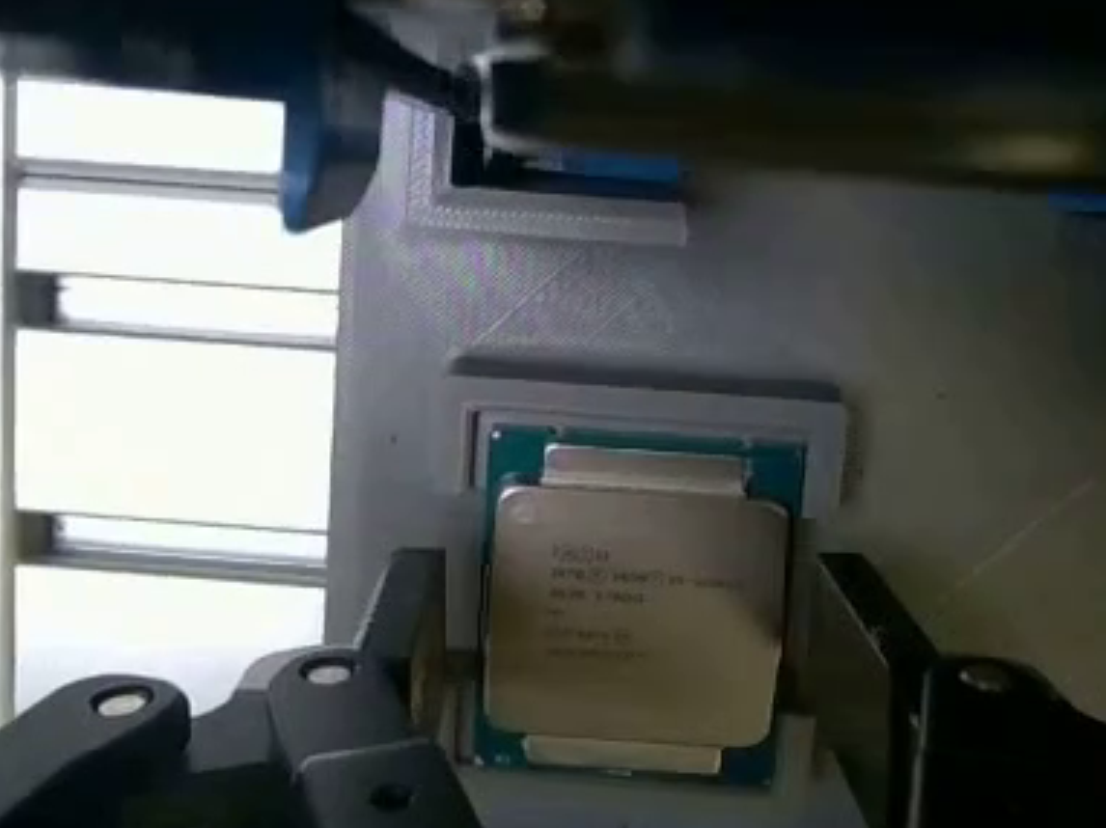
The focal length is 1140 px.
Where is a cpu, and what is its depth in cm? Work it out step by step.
Location: (632, 603)
Opposite edges: (624, 768), (645, 447)
Apparent size = √((645 - 624)² + (768 - 447)²) = 322 px
Actual size ≈ 4.7 cm
Distance from the camera = focal length · actual size / apparent size = 1140 · 4.7 / 322 = 16.6 cm
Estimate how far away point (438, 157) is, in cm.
12.8
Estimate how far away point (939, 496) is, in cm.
17.2
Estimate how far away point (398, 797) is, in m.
0.082
